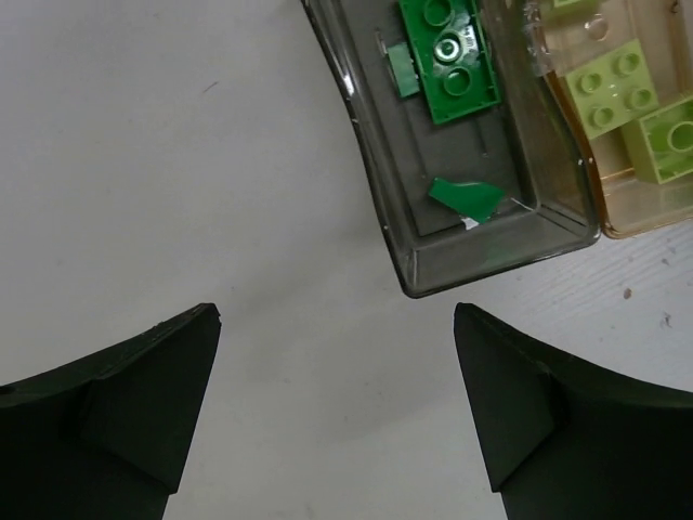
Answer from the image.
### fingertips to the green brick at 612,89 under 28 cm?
Yep.

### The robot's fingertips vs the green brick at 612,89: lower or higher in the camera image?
Lower.

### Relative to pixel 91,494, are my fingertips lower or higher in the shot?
Higher.

